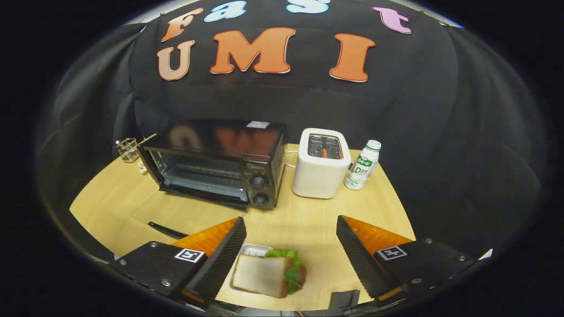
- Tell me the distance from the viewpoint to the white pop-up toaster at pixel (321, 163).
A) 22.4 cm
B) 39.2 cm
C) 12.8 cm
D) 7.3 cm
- B
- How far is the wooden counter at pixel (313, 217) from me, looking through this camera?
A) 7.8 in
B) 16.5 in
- B
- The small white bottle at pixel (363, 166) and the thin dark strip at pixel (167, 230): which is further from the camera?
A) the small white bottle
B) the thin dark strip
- A
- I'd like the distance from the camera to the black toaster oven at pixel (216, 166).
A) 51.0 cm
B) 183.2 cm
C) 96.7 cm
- A
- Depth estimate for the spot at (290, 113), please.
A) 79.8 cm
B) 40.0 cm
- A
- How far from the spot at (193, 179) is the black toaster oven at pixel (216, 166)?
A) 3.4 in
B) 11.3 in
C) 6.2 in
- A
